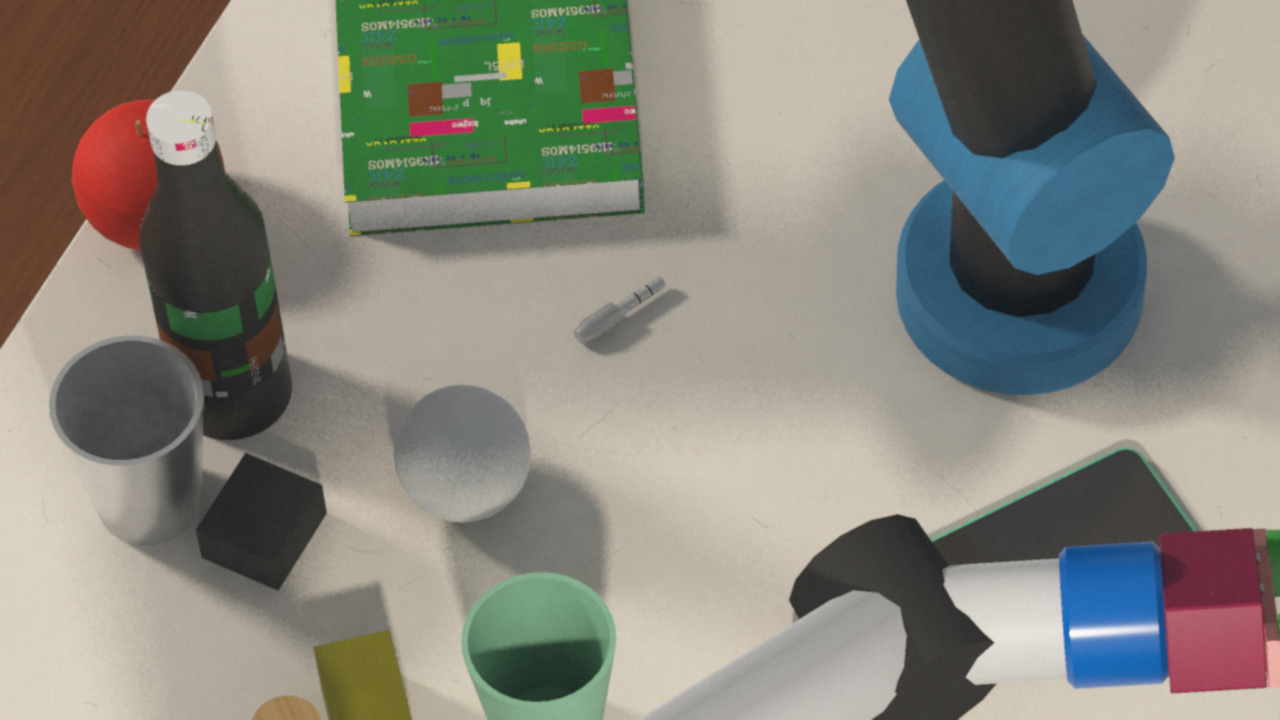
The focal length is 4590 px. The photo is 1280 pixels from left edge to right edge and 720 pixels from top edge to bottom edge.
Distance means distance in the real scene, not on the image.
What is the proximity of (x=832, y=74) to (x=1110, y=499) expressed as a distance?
0.30 m

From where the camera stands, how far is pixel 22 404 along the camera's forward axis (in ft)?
7.51

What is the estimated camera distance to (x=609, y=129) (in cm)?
233.4

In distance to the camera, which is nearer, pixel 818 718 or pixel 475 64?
pixel 818 718

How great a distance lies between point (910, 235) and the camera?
2.29 m

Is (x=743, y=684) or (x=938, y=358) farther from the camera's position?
(x=938, y=358)

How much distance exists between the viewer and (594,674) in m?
2.16

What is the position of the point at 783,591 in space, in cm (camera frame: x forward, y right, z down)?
(221.8, 6.9, 11.2)

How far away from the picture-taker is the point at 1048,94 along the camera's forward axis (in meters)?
2.10

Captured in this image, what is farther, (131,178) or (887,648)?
(131,178)

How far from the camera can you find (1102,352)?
226.2 cm

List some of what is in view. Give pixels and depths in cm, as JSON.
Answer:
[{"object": "plug", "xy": [614, 313], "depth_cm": 229.6}, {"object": "ball", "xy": [462, 453], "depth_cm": 219.4}]

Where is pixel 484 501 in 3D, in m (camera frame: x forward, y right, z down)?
(2.206, -0.075, 0.068)

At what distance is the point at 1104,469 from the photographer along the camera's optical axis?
7.351ft

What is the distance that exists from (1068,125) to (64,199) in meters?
1.44

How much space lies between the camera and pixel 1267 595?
75.56 inches

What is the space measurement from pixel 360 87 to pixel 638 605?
32.5 cm
